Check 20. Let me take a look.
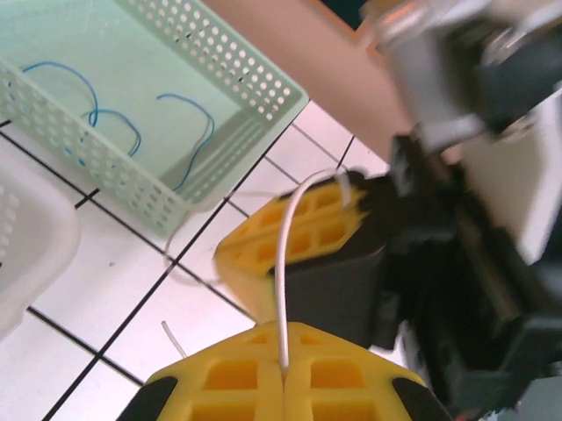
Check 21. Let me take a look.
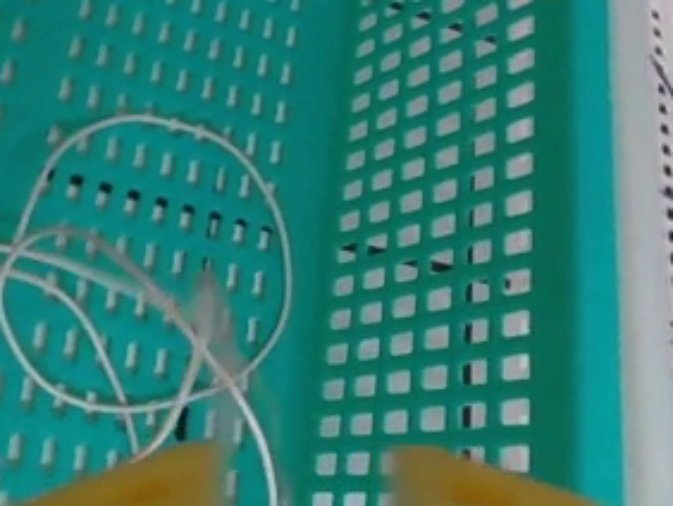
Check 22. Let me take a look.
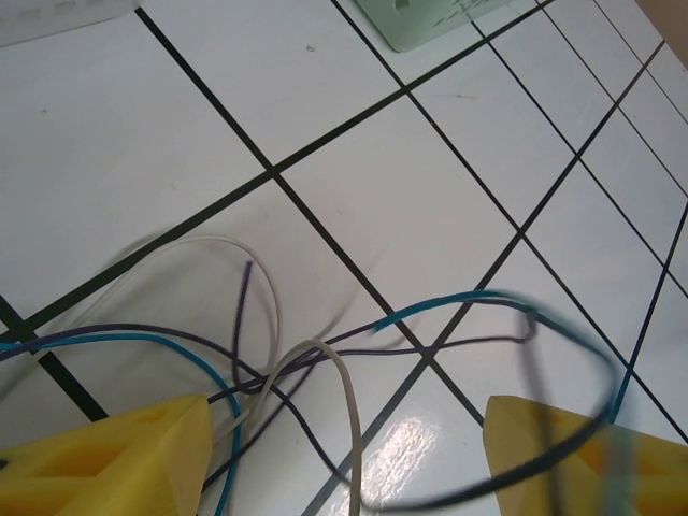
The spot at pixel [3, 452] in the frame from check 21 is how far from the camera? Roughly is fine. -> Maybe 25 cm.
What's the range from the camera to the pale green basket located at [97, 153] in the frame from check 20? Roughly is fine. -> The depth is 28 cm.
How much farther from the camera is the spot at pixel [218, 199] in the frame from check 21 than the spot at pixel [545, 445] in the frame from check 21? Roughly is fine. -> Roughly 8 cm.
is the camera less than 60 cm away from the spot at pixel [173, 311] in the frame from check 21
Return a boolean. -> True
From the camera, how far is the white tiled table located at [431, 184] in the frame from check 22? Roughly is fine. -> Close to 21 cm.
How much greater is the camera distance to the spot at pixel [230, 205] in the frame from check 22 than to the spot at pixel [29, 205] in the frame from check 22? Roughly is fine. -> 3 cm behind.
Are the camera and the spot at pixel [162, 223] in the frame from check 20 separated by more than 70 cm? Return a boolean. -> False
